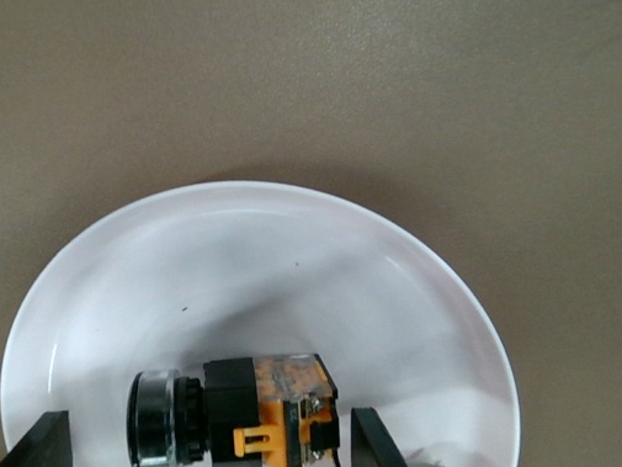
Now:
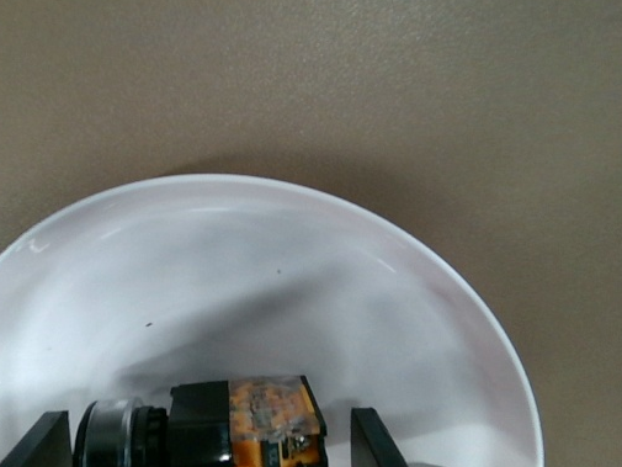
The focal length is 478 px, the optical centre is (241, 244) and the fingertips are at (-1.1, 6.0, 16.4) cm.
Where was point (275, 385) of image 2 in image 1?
[292, 361]
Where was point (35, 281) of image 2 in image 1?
[87, 272]
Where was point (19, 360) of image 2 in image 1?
[71, 340]
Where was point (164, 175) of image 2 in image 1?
[200, 182]
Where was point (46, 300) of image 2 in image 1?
[95, 288]
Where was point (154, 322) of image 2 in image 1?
[189, 306]
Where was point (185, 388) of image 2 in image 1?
[215, 363]
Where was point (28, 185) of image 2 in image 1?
[84, 189]
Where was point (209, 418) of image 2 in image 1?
[239, 385]
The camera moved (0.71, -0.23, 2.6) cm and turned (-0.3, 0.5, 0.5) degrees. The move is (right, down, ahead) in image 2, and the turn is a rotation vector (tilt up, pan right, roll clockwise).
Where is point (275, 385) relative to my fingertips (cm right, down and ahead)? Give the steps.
Same point in image 1: (292, 361)
Lens distortion: small
Without the rotation = (292, 361) rotated by (0.3, -0.5, -0.5) degrees = (289, 358)
Shift in y = 358 - 385 = -27 px
Pixels from centre = 358 - 244 = 114 px
Depth = (focal length * move down - pixels from centre * move ahead) / shift = (478 * (-0.23) - 114 * 2.6) / (-27) = (-109.94 - 296.4) / (-27) = -406.34 / (-27) = 15.0 cm
Right of the camera = (x - centre x) * depth / focal length = (275 - 241) * 15.0 / 478 = 1.1 cm
Down from the camera = (y - centre y) * depth / focal length = (385 - 244) * 15.0 / 478 = 4.4 cm
Offset = (right, down, depth) - fingertips = (1.1, 4.4, 15.0) - (-1.1, 6.0, 16.4) = (2.2, -1.6, -1.4) cm
Between the fingers? maybe
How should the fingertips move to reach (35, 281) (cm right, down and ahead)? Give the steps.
Same point in image 1: (87, 272)
Lens distortion: small
Without the rotation = (87, 272) rotated by (0.3, -0.5, -0.5) degrees = (83, 271)
Shift in x = 83 - 35 = 48 px
Pixels from centre = 83 - 241 = -158 px
Depth = (focal length * move right - pixels from centre * move ahead) / shift = (478 * 0.71 - (-158) * 2.6) / 48 = (339.38 - (-410.8)) / 48 = 750.18 / 48 = 15.6 cm
Right of the camera = (x - centre x) * depth / focal length = (35 - 241) * 15.6 / 478 = -6.7 cm
Down from the camera = (y - centre y) * depth / focal length = (281 - 244) * 15.6 / 478 = 1.2 cm
Offset = (right, down, depth) - fingertips = (-6.7, 1.2, 15.6) - (-1.1, 6.0, 16.4) = (-5.6, -4.8, -0.8) cm
Between the fingers? no
